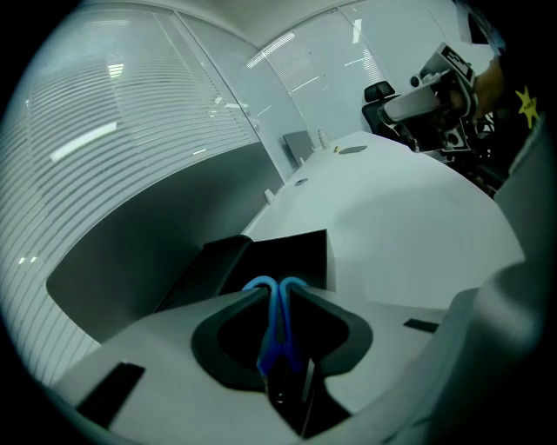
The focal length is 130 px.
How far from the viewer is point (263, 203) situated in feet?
1.630

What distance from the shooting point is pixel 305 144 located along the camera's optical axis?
106.7 cm

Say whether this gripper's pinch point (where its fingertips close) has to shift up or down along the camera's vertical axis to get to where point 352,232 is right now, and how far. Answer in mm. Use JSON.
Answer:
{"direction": "up", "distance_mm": 33}

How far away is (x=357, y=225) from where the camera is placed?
207 millimetres

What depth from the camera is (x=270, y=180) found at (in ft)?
1.839

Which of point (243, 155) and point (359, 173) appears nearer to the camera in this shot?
point (359, 173)

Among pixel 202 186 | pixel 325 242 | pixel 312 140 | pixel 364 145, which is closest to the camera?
pixel 325 242

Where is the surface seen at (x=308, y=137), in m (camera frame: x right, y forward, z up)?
(0.334, 1.246, 0.885)

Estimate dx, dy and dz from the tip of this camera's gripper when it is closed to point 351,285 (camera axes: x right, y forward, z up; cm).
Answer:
(8.0, 2.5, -2.5)

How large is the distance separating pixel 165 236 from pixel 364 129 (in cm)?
191.8

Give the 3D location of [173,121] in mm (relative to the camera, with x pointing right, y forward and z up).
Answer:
(-312, 276, 300)

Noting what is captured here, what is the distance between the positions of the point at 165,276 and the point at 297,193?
0.463 m

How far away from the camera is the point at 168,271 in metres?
0.210

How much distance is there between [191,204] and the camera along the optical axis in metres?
0.276

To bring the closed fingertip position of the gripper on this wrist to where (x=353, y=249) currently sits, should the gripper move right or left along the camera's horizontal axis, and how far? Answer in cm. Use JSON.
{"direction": "right", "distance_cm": 10.5}

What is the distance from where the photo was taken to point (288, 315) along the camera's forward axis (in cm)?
9.2

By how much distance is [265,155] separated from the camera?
0.563m

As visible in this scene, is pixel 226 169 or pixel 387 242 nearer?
pixel 387 242

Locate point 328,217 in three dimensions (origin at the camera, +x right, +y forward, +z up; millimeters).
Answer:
(110, 270, 6)

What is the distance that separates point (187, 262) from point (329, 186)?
441mm

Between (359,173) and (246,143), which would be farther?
(246,143)

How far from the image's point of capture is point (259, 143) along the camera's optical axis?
539 millimetres

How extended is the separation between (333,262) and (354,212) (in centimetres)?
13.0

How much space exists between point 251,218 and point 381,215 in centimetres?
36.0

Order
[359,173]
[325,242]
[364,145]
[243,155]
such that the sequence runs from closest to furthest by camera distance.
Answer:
[325,242] → [359,173] → [243,155] → [364,145]

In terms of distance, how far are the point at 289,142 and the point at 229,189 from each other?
0.630 meters

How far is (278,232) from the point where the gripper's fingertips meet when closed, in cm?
21.3
